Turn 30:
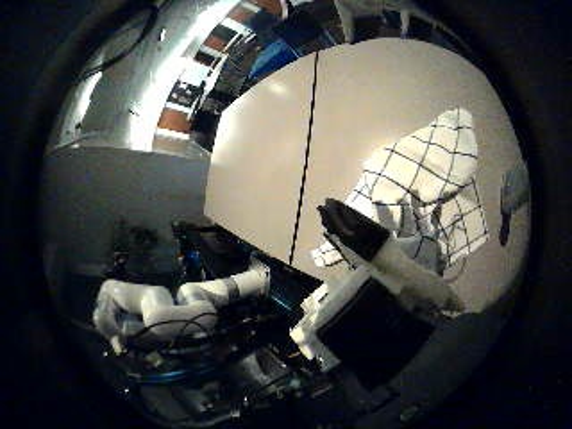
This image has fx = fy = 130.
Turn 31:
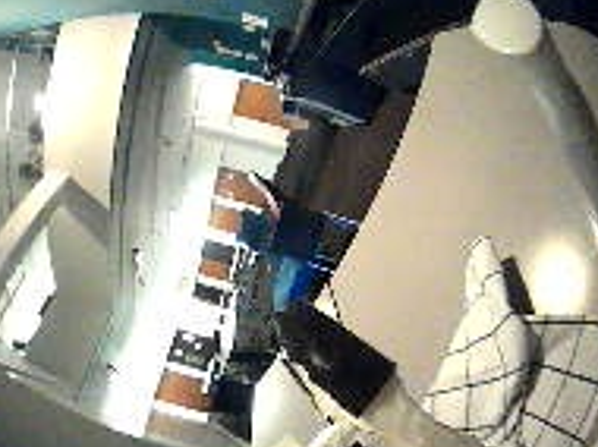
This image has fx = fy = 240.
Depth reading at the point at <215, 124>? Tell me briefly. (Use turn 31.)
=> Somewhere near 545.8 centimetres.
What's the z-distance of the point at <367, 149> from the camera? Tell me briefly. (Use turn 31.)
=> Its depth is about 278.4 centimetres.
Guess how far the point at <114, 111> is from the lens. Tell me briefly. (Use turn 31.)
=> Looks like 263.9 centimetres.
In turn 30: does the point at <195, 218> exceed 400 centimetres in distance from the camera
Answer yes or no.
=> no
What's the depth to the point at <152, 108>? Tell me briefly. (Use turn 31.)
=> Depth: 351.5 centimetres.
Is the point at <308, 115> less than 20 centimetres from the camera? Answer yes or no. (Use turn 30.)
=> no
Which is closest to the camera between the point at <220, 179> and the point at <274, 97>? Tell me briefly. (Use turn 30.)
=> It's the point at <274, 97>.
